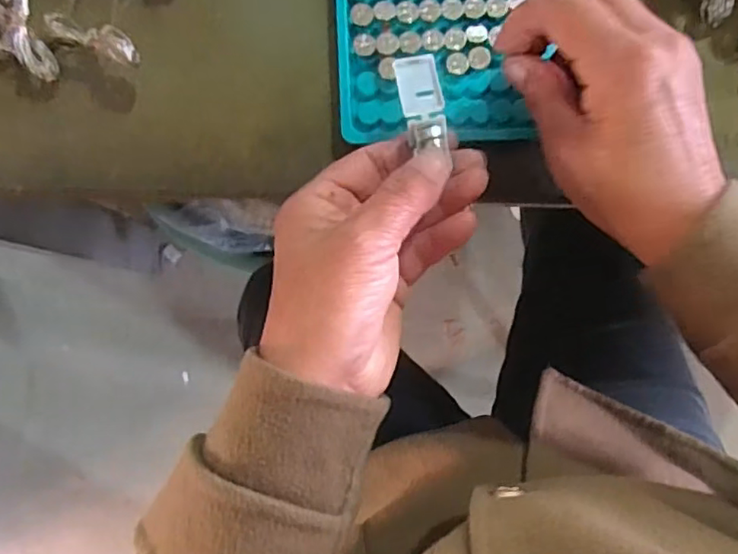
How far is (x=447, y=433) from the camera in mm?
394

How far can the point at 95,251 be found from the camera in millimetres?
849

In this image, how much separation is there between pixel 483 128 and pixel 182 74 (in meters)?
0.157

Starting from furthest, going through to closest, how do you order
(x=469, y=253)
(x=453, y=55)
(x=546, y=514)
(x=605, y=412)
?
(x=469, y=253) > (x=605, y=412) > (x=453, y=55) > (x=546, y=514)

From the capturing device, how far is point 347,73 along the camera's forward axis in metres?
0.320

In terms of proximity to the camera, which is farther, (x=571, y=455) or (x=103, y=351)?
(x=103, y=351)

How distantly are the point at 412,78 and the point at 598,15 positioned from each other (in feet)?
0.288

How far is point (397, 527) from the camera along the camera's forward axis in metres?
0.346

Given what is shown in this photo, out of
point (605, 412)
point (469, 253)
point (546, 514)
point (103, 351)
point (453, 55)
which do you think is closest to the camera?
point (546, 514)

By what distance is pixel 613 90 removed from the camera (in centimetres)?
23.8

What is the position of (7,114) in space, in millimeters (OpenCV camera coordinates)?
(-178, -79, 339)

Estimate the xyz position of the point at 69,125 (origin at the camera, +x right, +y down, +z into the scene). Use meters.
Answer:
(-0.149, -0.075, 0.339)

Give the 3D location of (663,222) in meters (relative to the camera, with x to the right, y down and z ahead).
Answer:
(0.127, -0.023, 0.246)

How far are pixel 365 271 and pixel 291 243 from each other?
0.038 meters

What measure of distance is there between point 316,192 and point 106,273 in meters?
0.900

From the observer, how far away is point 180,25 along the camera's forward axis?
0.339 m

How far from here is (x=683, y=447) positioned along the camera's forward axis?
1.317 feet

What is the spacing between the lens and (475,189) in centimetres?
28.1

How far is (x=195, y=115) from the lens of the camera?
334mm

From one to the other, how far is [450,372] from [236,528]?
768mm

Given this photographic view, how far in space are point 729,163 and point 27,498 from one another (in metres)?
1.129

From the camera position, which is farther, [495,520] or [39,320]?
[39,320]

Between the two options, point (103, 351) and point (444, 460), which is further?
point (103, 351)
